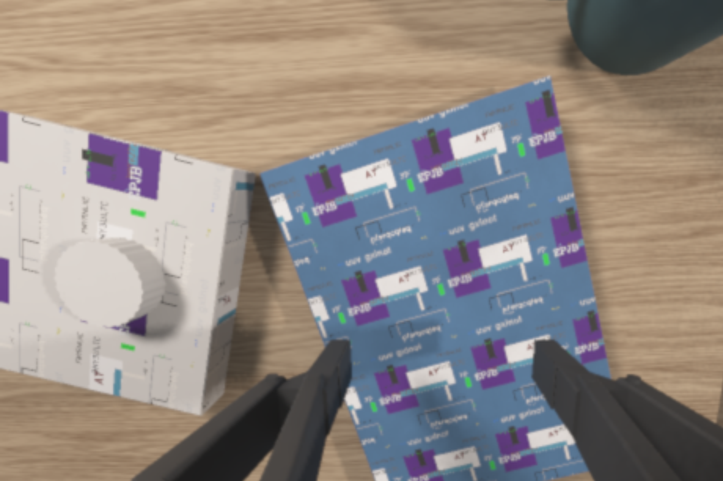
Up or down from the gripper's aim in the wrist cam: how far to the box at pixel (143,208)?
a: 0.066 metres down
b: 0.066 metres up
Answer: b: 0.066 metres up
Find the gripper-frame vertical offset from the pointing axis to the book at pixel (448,291).
Answer: 0.019 metres up
In the gripper's frame of reference, is the cap at pixel (109,280) up or down from the jaws' axis, and how much?
a: 0.029 metres down
b: 0.029 metres up
Answer: b: 0.029 metres up
which way to nudge the arm for the cap at pixel (109,280), left or right
a: right
b: left
Answer: b: left
